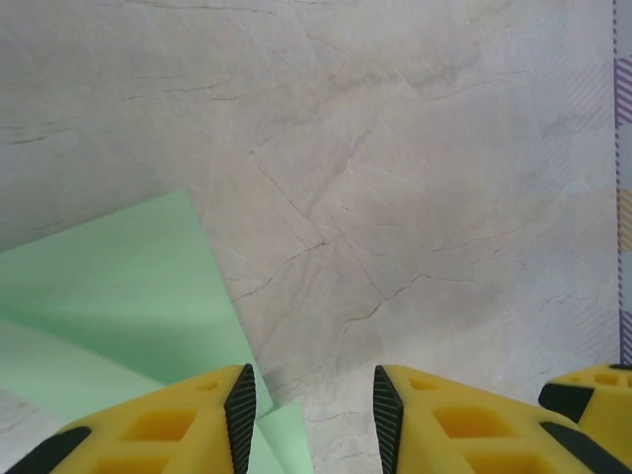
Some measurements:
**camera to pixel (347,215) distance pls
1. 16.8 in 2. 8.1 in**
2

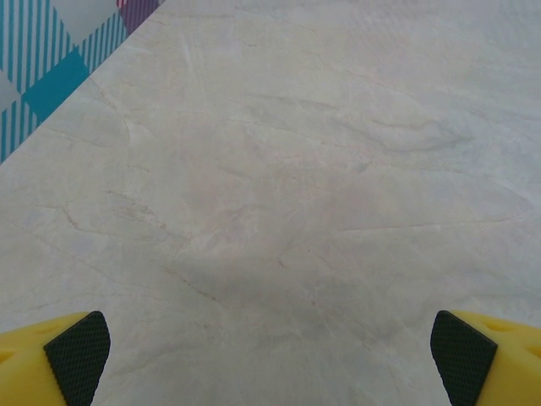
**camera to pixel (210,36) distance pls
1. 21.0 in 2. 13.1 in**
2

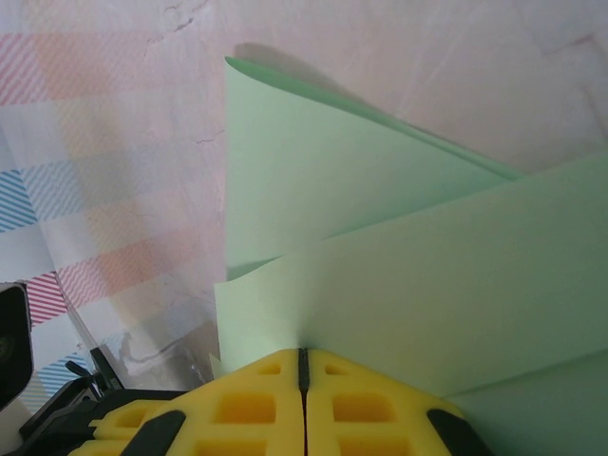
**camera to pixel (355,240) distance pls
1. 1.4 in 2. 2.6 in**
2

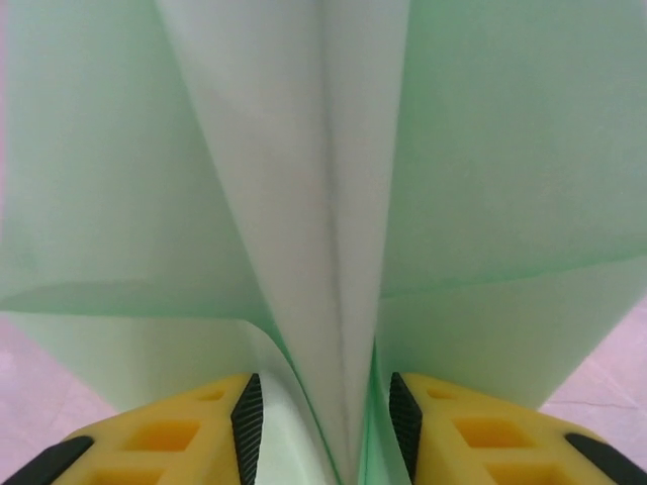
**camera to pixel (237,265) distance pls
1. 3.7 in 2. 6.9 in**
1

